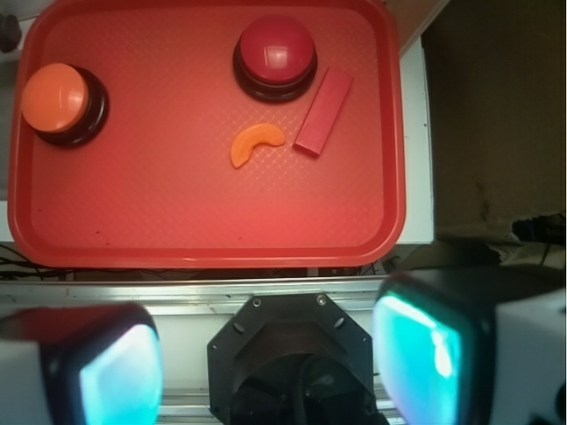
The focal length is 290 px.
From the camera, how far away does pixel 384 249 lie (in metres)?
0.296

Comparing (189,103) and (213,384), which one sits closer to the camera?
(213,384)

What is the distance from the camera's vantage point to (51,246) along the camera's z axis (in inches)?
11.44

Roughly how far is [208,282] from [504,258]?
33.3cm

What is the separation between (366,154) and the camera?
31.0 centimetres

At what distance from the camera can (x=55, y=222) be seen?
0.293 meters

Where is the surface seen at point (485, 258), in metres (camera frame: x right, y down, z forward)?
(0.247, 0.047, 0.319)

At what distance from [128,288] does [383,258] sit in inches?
10.49

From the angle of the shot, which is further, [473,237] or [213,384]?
[473,237]

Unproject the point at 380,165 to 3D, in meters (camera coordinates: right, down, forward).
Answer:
(0.119, -0.055, 0.311)

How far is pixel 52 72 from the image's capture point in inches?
10.50

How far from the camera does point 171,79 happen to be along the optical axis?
30.4 centimetres

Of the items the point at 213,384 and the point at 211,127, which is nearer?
the point at 213,384

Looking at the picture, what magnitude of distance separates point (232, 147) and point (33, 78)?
21.1cm

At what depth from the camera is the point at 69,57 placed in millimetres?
301

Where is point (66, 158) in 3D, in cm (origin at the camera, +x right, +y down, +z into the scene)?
(-21.5, -6.1, 29.6)

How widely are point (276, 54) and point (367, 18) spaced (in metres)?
0.130

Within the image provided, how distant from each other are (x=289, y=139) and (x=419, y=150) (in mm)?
148

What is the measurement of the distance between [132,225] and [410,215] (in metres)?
0.297

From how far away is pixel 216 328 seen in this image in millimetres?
290

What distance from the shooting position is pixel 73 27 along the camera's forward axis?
303 mm
